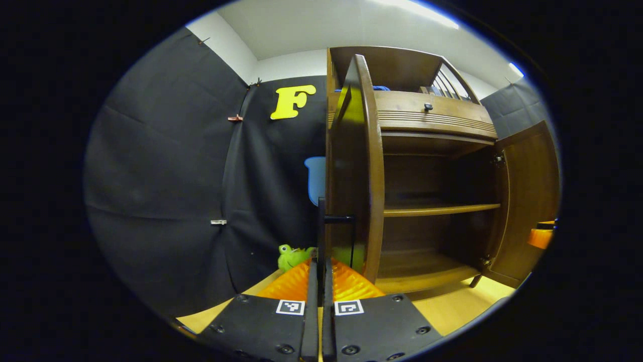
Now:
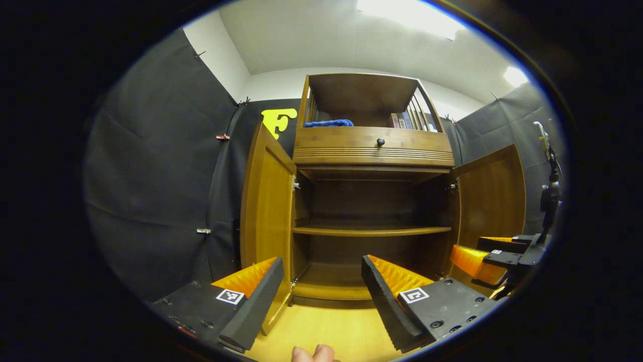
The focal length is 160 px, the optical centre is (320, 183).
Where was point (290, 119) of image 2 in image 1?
[309, 95]
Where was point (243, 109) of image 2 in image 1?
[256, 90]
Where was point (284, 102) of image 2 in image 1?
[300, 80]
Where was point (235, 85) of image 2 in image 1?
[244, 69]
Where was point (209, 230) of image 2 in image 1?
[224, 221]
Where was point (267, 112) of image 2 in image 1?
[282, 90]
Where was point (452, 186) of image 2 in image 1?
[498, 158]
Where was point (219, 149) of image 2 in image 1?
[232, 131]
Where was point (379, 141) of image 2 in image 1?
[426, 105]
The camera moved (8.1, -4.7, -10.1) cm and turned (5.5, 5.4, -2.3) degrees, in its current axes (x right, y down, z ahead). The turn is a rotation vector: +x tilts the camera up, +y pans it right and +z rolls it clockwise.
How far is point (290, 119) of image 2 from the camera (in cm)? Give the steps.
Match in image 1: (309, 95)
Lens distortion: too large to triangulate
Depth by eye: about 107.6 cm
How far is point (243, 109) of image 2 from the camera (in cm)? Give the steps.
Match in image 1: (256, 90)
Lens distortion: too large to triangulate
Depth by eye: about 110.8 cm
